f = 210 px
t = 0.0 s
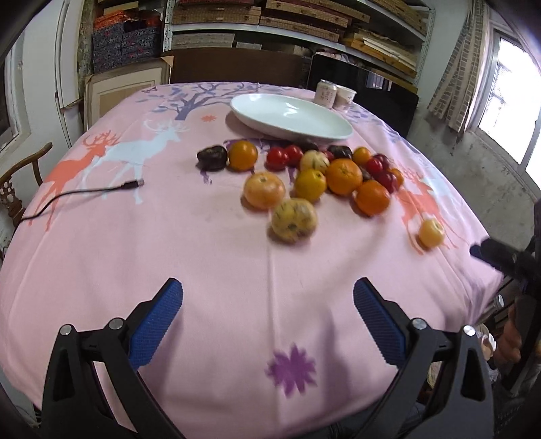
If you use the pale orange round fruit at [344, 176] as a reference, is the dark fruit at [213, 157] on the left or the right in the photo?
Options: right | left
left
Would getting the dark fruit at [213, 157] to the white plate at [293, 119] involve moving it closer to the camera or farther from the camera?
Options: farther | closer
farther
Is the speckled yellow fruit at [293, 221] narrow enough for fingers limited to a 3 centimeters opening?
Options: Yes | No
No
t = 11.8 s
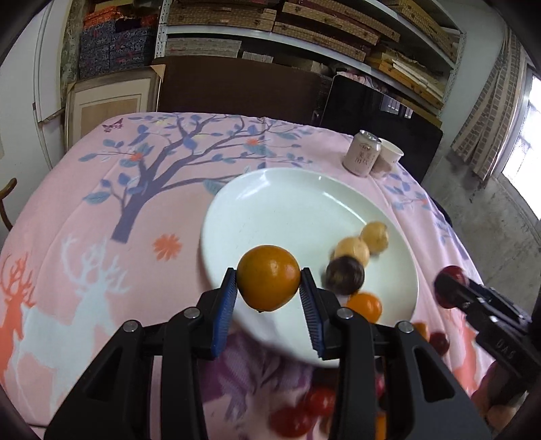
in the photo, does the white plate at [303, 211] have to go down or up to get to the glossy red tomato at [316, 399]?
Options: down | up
down
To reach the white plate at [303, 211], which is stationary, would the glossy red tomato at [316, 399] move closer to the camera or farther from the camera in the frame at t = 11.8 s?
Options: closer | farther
farther
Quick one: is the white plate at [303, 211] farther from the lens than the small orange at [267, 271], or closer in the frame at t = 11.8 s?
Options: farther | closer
farther
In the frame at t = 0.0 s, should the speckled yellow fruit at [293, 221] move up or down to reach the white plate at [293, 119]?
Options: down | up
up
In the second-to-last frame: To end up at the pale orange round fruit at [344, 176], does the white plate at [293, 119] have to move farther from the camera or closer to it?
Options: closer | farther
closer
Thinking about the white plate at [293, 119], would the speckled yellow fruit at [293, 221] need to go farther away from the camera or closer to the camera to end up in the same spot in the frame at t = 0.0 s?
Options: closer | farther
farther
